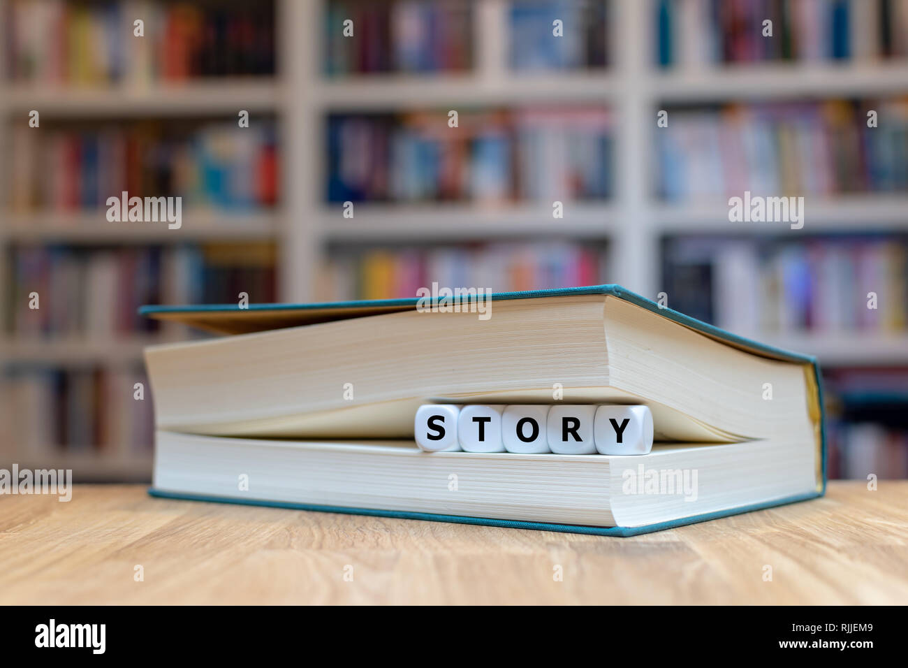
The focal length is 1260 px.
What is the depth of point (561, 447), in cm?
32.3
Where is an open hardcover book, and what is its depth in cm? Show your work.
Pixel: (518, 351)
Edge pixels: (154, 395), (818, 422)
Size in pixels = √((818 - 154)² + (422 - 395)²) = 665 px
Real size ≈ 18.5 cm
Depth = focal length × real size / size in pixels = 1260 × 18.5 / 665 = 35.1 cm
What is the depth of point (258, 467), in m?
0.369
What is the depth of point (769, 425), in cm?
37.3
